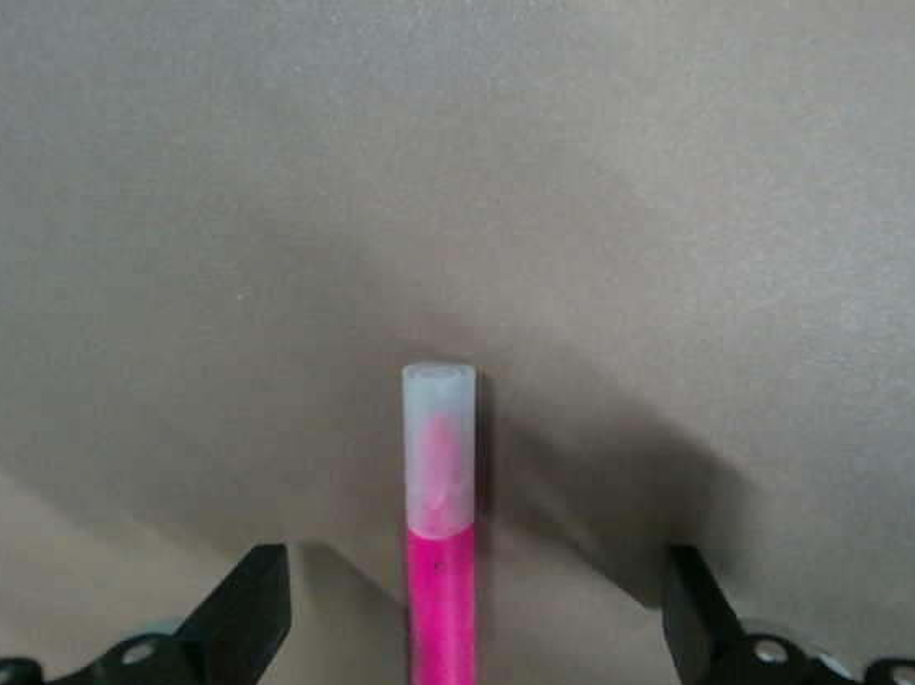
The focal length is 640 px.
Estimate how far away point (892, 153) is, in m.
0.120
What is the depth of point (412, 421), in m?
0.137
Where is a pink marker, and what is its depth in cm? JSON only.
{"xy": [438, 389], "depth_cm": 13.4}
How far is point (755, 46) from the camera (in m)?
0.118
